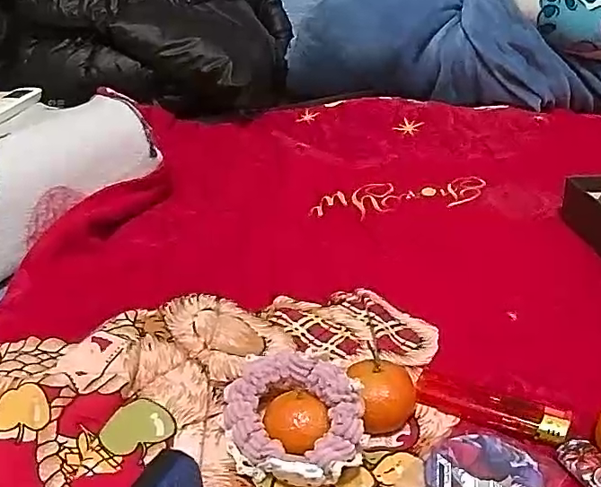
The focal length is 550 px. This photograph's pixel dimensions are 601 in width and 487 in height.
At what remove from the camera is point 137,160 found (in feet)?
1.641

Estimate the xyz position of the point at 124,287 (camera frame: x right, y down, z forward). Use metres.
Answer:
(-0.122, 0.027, 0.364)

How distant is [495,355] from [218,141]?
1.504 ft

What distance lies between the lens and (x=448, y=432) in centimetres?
25.3

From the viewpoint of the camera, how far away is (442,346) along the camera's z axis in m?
0.308

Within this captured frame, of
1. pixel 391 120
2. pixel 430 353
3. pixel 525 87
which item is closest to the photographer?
pixel 430 353

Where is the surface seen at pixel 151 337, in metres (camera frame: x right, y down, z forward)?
(-0.088, 0.052, 0.308)

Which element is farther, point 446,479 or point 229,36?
point 229,36

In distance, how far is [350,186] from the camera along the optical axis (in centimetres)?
52.8

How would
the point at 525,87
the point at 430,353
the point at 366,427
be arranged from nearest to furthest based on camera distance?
1. the point at 366,427
2. the point at 430,353
3. the point at 525,87

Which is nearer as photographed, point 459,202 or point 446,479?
point 446,479

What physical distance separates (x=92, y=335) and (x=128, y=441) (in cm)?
7.5

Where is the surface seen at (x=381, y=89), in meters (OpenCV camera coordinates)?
(0.115, -0.235, 0.809)

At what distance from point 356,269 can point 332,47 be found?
509 millimetres

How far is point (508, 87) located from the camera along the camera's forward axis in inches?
28.99

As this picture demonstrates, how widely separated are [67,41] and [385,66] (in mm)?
463

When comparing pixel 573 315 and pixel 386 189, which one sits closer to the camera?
pixel 573 315

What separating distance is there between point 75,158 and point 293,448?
337 millimetres

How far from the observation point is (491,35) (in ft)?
2.411

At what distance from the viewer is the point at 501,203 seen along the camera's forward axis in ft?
1.595

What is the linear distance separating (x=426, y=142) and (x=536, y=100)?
23.4 centimetres

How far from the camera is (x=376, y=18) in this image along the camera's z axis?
0.761 metres

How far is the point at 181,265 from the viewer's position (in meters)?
0.401
